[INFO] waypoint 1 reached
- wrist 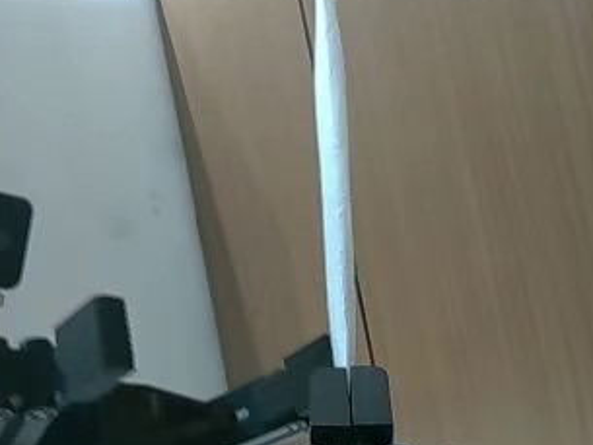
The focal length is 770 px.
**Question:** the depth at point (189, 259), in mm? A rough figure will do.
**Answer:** 975 mm.

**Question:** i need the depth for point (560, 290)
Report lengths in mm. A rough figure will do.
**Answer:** 478 mm.

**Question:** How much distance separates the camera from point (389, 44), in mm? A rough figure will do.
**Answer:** 588 mm.

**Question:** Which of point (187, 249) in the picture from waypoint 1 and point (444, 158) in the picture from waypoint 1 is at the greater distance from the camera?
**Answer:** Point (187, 249) in the picture from waypoint 1.

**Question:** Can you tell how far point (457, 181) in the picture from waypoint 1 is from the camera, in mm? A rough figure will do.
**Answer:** 544 mm.

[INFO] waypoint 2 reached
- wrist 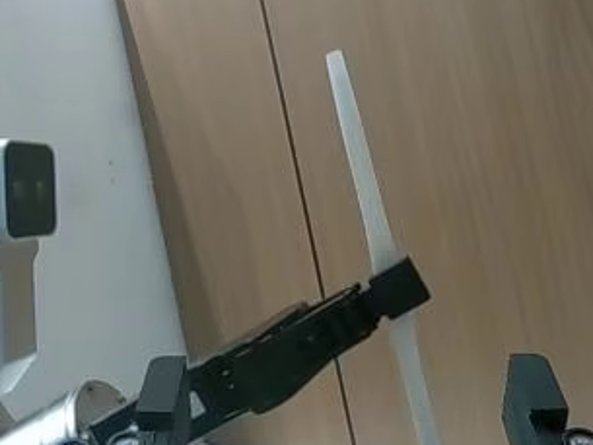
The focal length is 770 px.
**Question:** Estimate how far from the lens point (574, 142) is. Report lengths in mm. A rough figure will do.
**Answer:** 425 mm.

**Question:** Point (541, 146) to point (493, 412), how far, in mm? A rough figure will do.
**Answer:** 190 mm.

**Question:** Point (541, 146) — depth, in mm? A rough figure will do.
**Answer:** 445 mm.

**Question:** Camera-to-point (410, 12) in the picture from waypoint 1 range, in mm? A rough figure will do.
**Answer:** 560 mm.

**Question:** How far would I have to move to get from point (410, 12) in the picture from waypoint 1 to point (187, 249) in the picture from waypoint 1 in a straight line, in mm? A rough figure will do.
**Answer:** 507 mm.

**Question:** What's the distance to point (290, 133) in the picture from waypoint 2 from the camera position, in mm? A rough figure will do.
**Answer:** 676 mm.

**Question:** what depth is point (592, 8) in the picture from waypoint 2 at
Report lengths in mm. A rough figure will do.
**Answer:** 402 mm.

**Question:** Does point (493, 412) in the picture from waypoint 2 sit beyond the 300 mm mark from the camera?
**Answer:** Yes.

